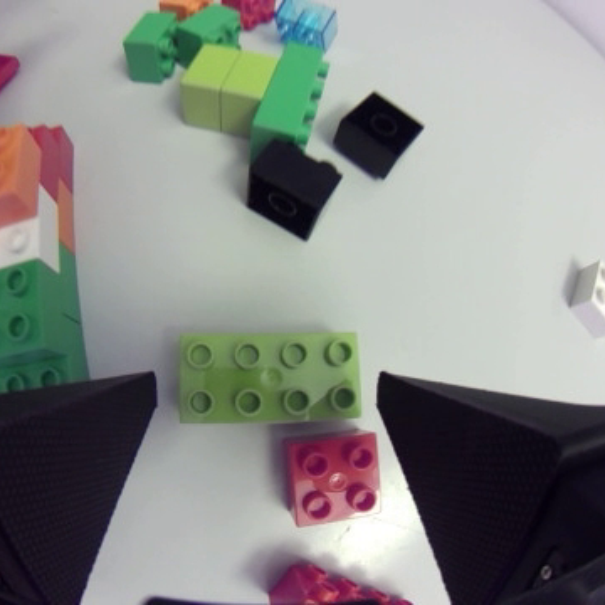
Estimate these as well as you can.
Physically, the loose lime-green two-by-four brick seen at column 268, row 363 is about 0.062 meters in length.
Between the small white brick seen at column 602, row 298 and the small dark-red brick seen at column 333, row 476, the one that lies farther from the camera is the small white brick.
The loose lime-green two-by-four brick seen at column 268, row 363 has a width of 0.030 meters.
